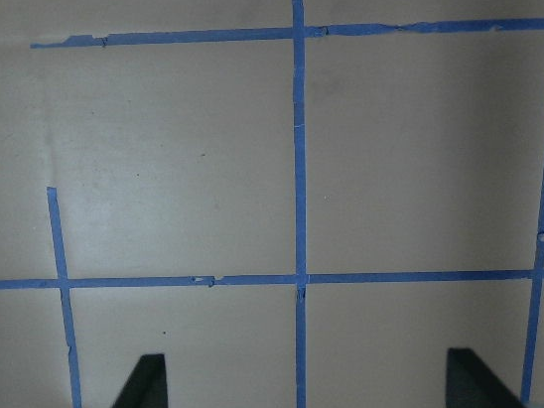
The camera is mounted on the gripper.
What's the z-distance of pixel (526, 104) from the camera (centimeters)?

43.0cm

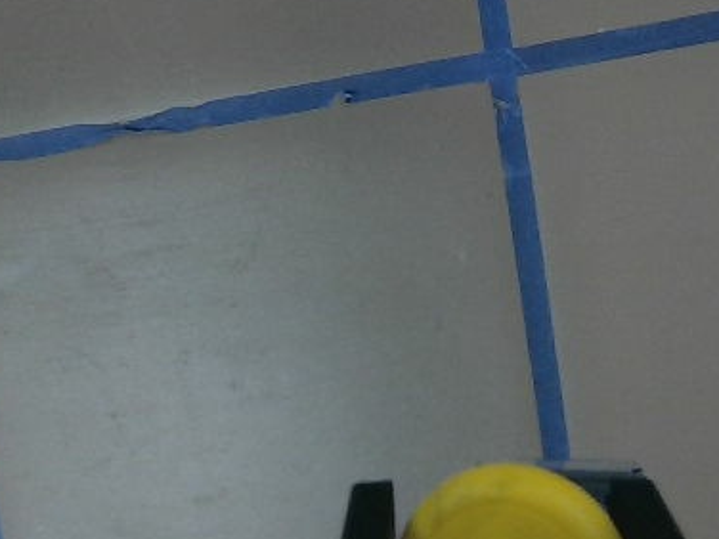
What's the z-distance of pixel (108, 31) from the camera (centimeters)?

34.7cm

